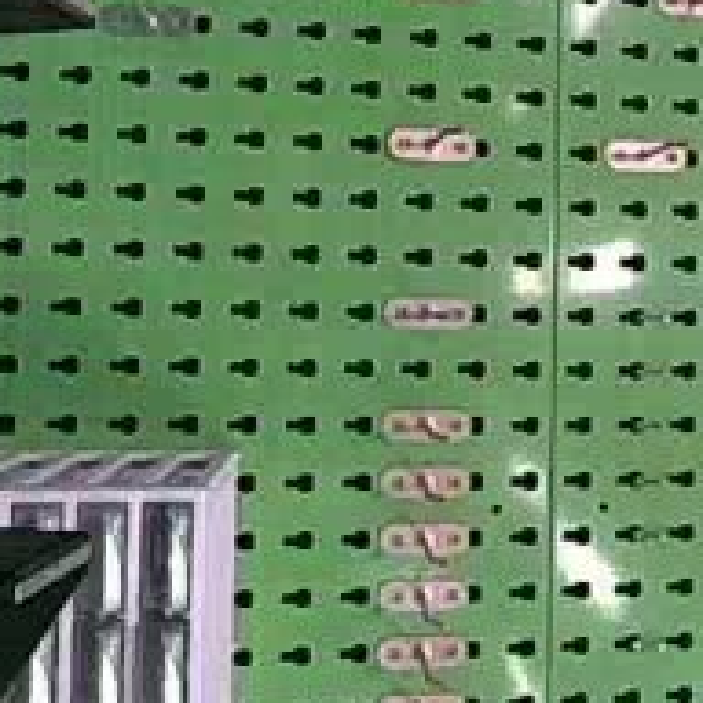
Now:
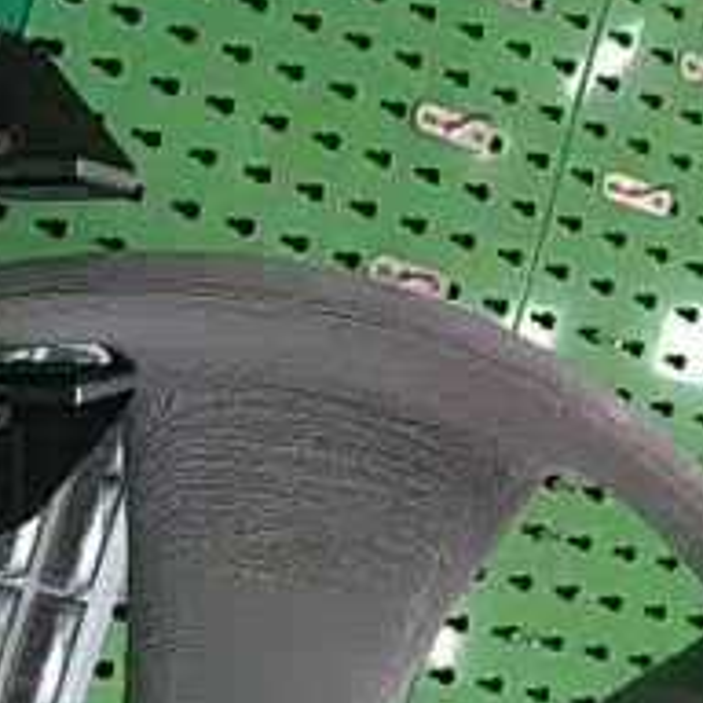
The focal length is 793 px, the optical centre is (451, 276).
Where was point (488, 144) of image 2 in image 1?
[474, 152]
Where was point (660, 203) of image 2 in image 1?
[675, 157]
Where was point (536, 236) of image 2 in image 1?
[550, 231]
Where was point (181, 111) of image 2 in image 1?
[154, 213]
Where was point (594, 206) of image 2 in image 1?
[604, 182]
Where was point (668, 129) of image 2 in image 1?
[662, 77]
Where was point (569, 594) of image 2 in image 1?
[684, 587]
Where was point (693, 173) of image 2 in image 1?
out of view
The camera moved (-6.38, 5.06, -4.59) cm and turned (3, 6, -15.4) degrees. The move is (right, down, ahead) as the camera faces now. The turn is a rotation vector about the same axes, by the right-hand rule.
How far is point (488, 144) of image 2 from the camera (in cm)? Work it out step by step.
In image 1: (474, 152)
Lens distortion: small
Corrected for the turn = (474, 152) rotated by (-3, -6, 15.4) degrees = (418, 193)
Parallax in x = 418 - 488 = -70 px
Pixels from centre = 418 - 451 = -33 px
Depth = (focal length * move right - pixels from centre * move ahead) / parallax = (793 * (-6.38) - (-33) * (-4.59)) / (-70) = (-5059.34 - 151.47) / (-70) = -5210.81 / (-70) = 74.4 cm
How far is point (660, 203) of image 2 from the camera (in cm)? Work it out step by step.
In image 1: (675, 157)
Lens distortion: small
Corrected for the turn = (675, 157) rotated by (-3, -6, 15.4) degrees = (605, 252)
Parallax in x = 605 - 660 = -55 px
Pixels from centre = 605 - 451 = 154 px
Depth = (focal length * move right - pixels from centre * move ahead) / parallax = (793 * (-6.38) - 154 * (-4.59)) / (-55) = (-5059.34 - (-706.86)) / (-55) = -4352.48 / (-55) = 79.1 cm
